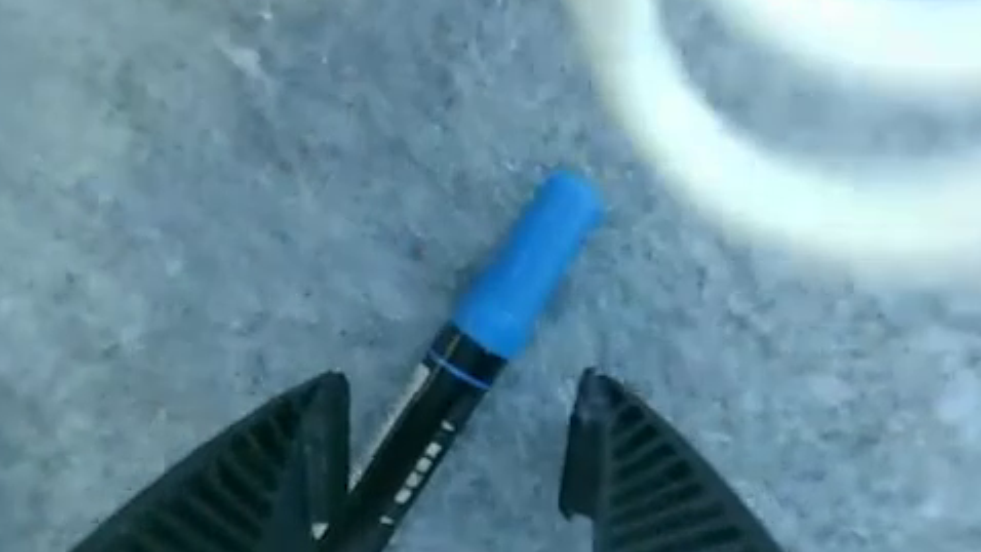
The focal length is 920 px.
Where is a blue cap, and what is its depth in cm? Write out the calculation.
Location: (501, 292)
Edge pixels: (478, 346), (579, 177)
Size in pixels = √((579 - 478)² + (346 - 177)²) = 197 px
True size ≈ 2.7 cm
Depth = focal length × true size / size in pixels = 920 × 2.7 / 197 = 12.6 cm
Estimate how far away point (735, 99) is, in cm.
12.7
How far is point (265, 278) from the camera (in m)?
0.139
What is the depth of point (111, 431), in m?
0.142
